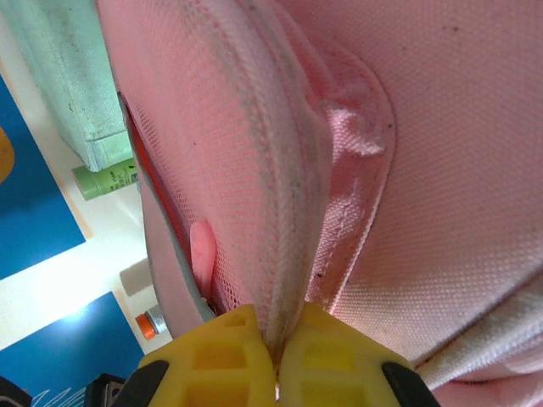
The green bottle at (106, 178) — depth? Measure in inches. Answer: ~18.4 inches
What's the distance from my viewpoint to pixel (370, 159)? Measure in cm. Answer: ~8.6 centimeters
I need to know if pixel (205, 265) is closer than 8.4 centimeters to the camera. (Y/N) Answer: N
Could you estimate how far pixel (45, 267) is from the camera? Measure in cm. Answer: ~59.7 centimeters
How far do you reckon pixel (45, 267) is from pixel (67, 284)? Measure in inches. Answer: ~2.1 inches
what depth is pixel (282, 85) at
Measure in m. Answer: ~0.071 meters
